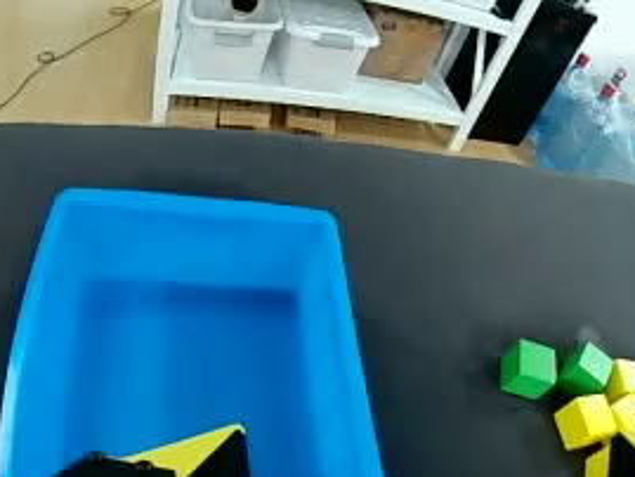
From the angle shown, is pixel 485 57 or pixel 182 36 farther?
pixel 485 57

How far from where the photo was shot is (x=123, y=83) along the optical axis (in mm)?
1610

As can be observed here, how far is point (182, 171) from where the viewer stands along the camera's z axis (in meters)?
0.399

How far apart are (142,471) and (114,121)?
1.592 metres

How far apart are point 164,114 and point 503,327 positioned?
1402 millimetres

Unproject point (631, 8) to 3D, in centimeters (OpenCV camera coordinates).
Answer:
(149.2, -118.9, 192.2)

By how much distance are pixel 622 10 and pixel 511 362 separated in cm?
243.2

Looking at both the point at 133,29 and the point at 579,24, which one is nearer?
the point at 579,24

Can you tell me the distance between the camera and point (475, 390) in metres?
0.321

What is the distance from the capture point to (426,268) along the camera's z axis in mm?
391

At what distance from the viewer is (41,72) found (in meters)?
1.556

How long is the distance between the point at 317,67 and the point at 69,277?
136.1 centimetres

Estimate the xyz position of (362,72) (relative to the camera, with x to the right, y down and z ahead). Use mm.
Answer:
(142, -590, 1697)

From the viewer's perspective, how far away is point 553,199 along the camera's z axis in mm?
510

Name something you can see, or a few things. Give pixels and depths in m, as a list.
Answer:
- blue bin (350, 388): 0.231 m

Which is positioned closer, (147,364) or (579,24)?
(147,364)

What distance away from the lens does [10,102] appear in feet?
4.650

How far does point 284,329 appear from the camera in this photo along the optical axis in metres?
0.322
